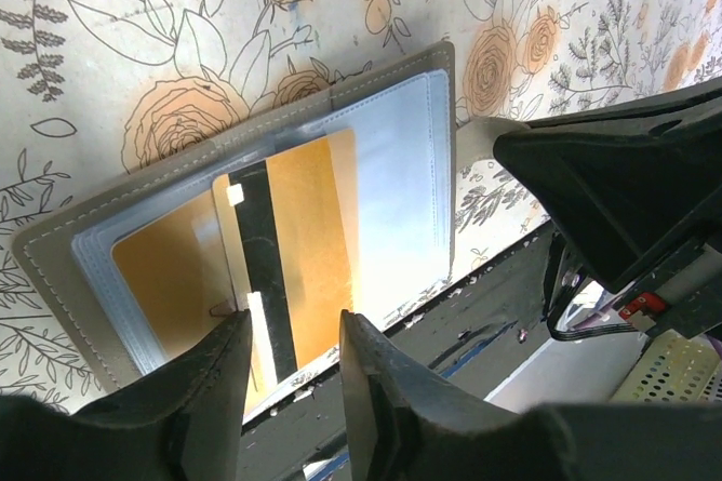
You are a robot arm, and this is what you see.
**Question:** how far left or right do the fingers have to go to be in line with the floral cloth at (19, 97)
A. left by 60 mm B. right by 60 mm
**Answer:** A

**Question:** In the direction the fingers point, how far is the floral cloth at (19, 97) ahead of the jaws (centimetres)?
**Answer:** 1.2 cm.

